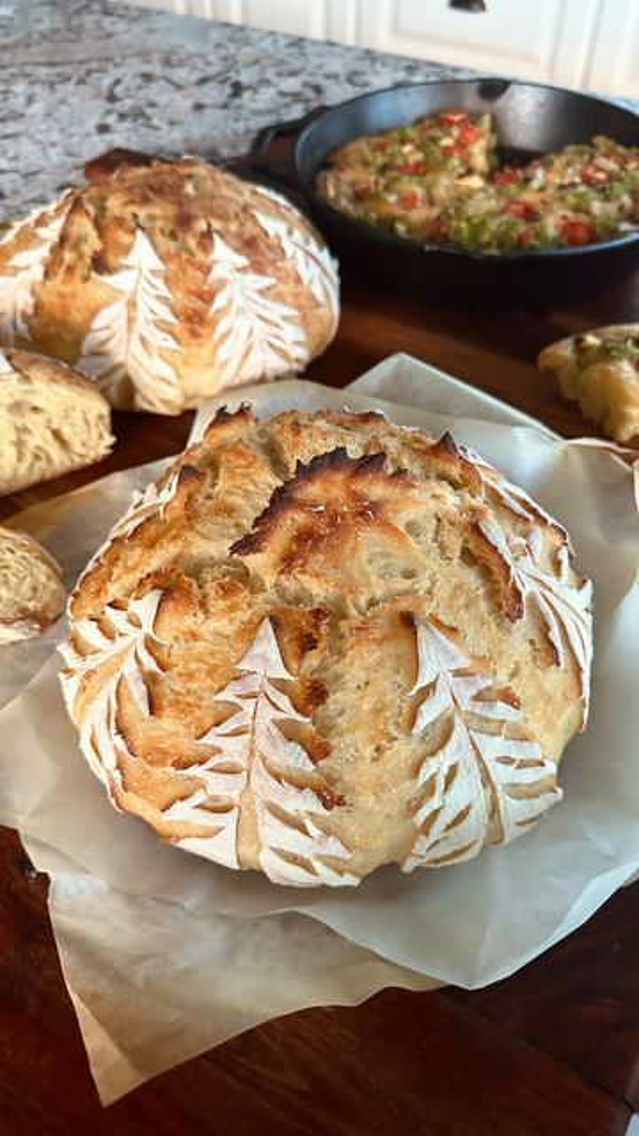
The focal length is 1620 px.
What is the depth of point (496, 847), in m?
0.657
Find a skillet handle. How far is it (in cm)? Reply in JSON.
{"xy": [270, 139], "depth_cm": 105.5}
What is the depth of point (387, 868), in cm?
66.0
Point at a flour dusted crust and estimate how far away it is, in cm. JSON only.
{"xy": [329, 652], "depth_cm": 63.0}
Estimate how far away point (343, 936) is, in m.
0.633
